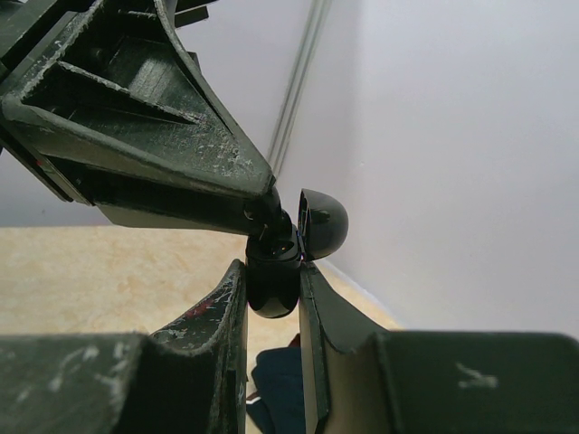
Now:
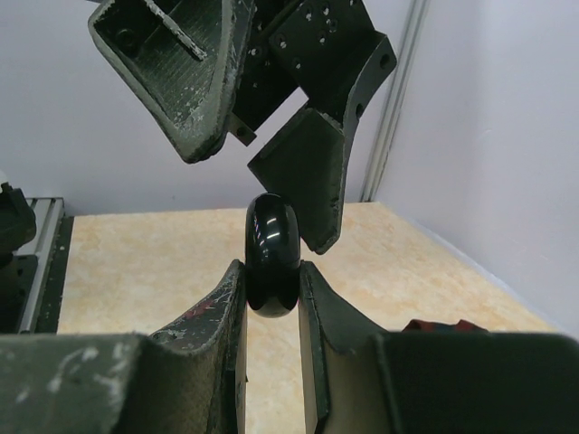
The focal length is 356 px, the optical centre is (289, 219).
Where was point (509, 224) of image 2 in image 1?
[378, 246]
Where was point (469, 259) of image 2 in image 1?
[347, 276]
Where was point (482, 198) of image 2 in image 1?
[357, 222]
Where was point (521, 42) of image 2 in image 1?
[387, 94]
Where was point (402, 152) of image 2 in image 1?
[290, 178]
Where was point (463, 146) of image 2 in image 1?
[342, 175]
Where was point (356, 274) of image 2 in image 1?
hidden
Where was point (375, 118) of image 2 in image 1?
[266, 145]
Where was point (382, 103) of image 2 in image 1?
[273, 131]
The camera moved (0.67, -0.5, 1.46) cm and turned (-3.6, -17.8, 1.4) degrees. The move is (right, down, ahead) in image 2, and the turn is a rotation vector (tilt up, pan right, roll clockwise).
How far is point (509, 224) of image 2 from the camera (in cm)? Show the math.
Same point in image 1: (378, 246)
Lens distortion: small
Without the rotation = (378, 246) rotated by (3.6, 17.8, -1.4) degrees = (510, 222)
Parallax in y = 222 - 224 = -2 px, too small to triangulate
Depth ≈ 65.3 cm
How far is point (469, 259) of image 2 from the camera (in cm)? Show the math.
Same point in image 1: (347, 276)
Lens distortion: small
Without the rotation = (347, 276) rotated by (3.6, 17.8, -1.4) degrees = (471, 255)
Parallax in y = 255 - 259 = -4 px, too small to triangulate
Depth ≈ 73.0 cm
